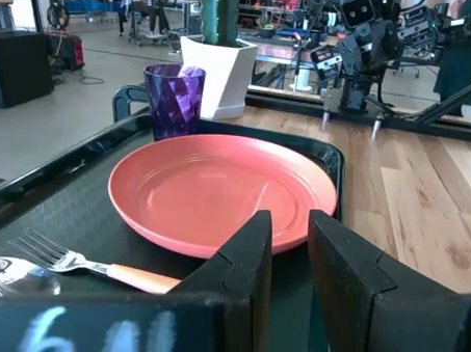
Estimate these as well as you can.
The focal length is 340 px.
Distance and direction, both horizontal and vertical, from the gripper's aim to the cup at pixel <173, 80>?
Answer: 134 mm left, 11 mm up
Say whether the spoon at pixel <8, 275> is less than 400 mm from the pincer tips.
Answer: Yep
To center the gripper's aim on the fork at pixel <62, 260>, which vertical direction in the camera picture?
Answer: Down
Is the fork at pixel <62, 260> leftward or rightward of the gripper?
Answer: Left
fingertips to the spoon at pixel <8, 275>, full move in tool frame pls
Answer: 199 mm left, 104 mm down, 108 mm forward
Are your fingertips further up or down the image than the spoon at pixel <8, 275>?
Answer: Up
